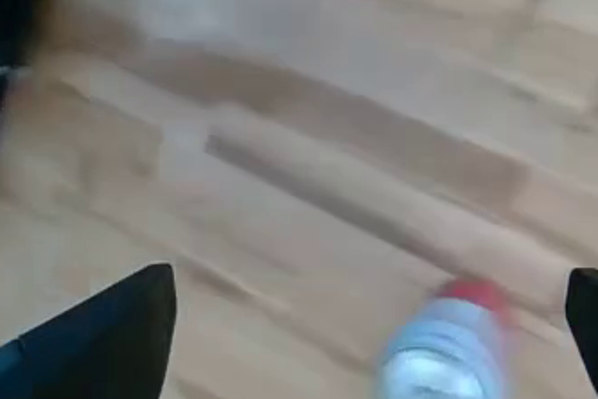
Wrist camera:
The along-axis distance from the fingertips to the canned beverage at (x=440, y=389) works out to 5 inches.
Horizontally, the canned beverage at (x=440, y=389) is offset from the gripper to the right.
